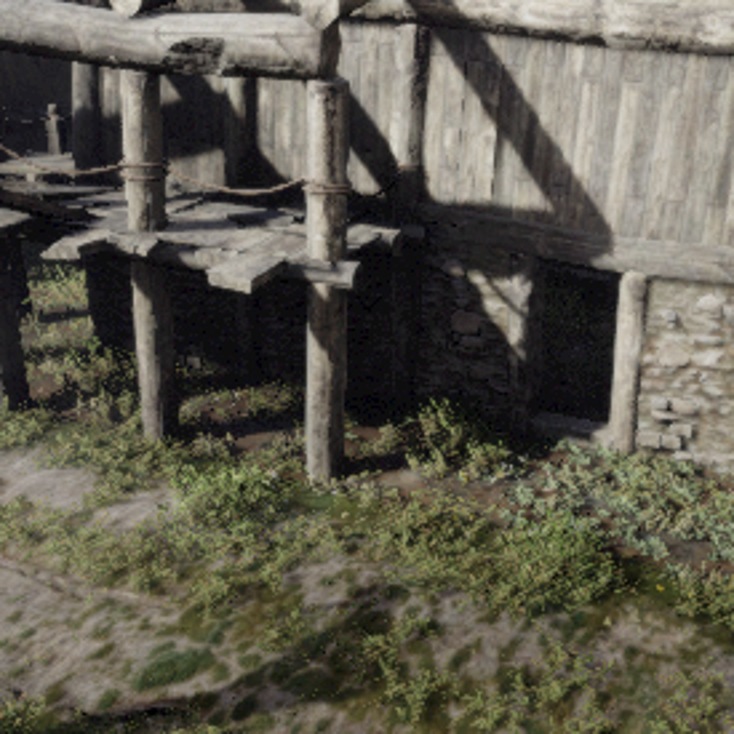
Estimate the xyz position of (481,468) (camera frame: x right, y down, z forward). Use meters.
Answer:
(1.52, 1.34, 10.97)

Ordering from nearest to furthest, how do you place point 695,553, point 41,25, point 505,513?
point 695,553 < point 505,513 < point 41,25

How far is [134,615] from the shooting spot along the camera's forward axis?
8414mm

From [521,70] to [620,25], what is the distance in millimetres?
1271

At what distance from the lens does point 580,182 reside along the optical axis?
10.7m

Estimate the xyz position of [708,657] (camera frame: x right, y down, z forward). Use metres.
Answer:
(3.23, 2.75, 7.37)

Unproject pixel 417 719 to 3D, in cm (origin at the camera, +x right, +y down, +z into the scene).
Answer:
(42, 297, 687)

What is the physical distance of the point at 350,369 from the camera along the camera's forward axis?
42.1 feet

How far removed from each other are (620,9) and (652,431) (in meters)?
5.03

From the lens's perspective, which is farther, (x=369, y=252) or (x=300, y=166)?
(x=300, y=166)

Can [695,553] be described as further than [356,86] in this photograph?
No

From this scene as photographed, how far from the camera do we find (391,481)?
35.4ft

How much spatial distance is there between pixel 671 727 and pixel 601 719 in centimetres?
61

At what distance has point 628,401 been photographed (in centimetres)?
1107

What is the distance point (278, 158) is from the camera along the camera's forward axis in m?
12.4

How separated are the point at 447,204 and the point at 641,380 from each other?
3.42 metres

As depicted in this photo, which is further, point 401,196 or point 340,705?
point 401,196

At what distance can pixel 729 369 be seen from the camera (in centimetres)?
1041

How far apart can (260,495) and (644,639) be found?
15.5ft

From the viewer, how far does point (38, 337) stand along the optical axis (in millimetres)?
15232

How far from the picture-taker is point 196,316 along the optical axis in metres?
13.7

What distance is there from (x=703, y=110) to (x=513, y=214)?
102 inches

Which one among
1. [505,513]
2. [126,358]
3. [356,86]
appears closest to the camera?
[505,513]
